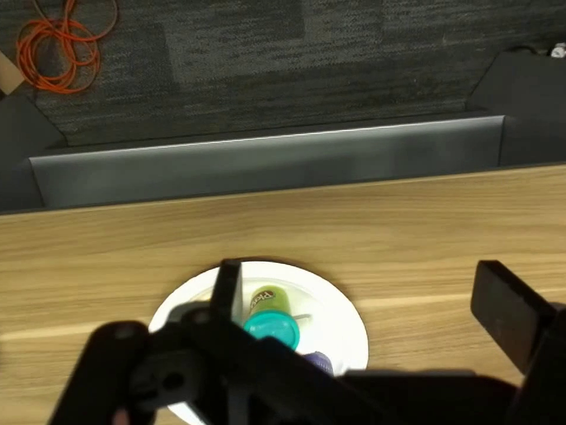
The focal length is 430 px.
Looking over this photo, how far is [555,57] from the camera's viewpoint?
1134mm

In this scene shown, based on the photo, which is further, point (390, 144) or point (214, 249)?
point (390, 144)

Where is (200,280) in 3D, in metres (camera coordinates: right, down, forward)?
(-0.076, 0.063, 0.396)

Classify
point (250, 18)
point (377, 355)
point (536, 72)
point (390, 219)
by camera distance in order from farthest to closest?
point (250, 18)
point (536, 72)
point (377, 355)
point (390, 219)

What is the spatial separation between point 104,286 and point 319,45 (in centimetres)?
112.1

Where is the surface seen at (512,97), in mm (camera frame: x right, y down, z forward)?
(631, -317, 1201)

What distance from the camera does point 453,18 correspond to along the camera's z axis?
4.291ft

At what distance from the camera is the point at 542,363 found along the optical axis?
0.09m

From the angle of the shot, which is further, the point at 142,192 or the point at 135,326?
the point at 142,192

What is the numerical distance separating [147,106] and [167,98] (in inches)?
2.71

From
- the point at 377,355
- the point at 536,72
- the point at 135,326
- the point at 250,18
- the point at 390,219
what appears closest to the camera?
the point at 135,326

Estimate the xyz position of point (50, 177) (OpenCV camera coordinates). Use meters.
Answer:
(-0.655, -0.099, 1.211)

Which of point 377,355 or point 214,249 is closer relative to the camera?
point 214,249

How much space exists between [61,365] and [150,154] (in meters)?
0.83

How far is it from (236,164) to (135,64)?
0.47 metres

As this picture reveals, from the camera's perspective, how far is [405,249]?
406 millimetres

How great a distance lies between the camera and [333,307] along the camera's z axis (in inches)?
16.63

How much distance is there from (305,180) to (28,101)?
0.91 metres

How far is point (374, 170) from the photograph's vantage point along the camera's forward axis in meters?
1.23

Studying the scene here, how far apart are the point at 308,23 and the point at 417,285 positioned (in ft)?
3.55

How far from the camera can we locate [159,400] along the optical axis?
0.365ft

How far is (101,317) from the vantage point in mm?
423

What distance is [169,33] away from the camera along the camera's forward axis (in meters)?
1.30
